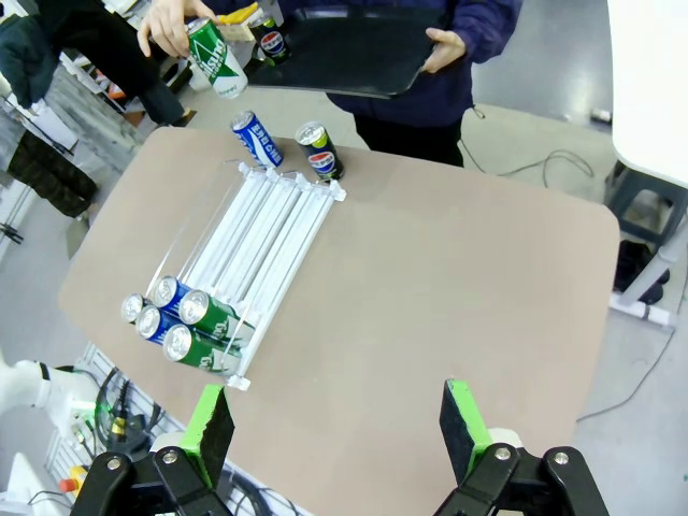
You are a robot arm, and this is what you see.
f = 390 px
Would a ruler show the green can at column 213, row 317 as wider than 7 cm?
No.

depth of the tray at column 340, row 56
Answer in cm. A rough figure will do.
65 cm.

